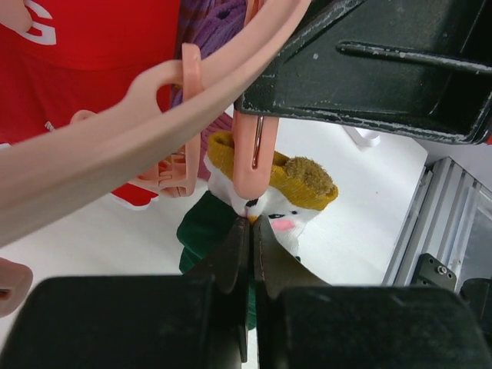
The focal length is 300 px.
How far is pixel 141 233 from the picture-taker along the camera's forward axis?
1.147 ft

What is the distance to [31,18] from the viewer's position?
11.8 centimetres

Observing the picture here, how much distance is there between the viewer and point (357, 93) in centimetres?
10.1

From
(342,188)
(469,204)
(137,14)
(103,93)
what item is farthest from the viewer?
(469,204)

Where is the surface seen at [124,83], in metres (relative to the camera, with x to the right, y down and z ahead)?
(-0.062, -0.050, 0.148)

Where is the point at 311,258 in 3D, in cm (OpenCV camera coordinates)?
(8.5, 10.1, 41.2)

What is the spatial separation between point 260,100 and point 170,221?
11.59 inches

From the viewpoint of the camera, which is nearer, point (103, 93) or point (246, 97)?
point (246, 97)

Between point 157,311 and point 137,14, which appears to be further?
point 137,14

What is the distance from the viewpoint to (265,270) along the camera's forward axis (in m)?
0.08

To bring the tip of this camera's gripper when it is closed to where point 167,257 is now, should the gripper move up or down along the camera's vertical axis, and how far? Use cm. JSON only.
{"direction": "down", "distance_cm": 6.5}

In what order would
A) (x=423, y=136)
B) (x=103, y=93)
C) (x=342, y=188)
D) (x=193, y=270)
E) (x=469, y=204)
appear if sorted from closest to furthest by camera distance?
1. (x=193, y=270)
2. (x=423, y=136)
3. (x=103, y=93)
4. (x=342, y=188)
5. (x=469, y=204)

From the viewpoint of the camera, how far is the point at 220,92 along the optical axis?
0.06 meters

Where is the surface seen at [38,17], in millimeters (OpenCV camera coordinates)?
(-84, -66, 118)

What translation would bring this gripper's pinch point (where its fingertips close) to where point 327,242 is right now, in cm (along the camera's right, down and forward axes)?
(10.9, 6.3, 27.8)

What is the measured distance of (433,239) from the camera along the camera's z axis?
1.630 ft

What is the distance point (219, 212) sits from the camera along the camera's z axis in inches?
6.14

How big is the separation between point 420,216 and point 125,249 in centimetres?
47.5

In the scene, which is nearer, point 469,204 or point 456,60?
point 456,60

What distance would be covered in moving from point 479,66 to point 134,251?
0.34 meters

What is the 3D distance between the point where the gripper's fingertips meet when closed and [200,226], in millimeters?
29

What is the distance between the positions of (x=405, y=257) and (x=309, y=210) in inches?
16.72

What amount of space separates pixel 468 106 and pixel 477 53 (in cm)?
1.6

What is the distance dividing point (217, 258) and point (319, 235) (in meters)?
0.35

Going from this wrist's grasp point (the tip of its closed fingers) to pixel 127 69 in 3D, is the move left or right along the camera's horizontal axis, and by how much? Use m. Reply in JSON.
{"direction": "left", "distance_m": 0.060}

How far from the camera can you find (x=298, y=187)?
0.13m

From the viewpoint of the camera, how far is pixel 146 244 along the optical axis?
34.8 centimetres
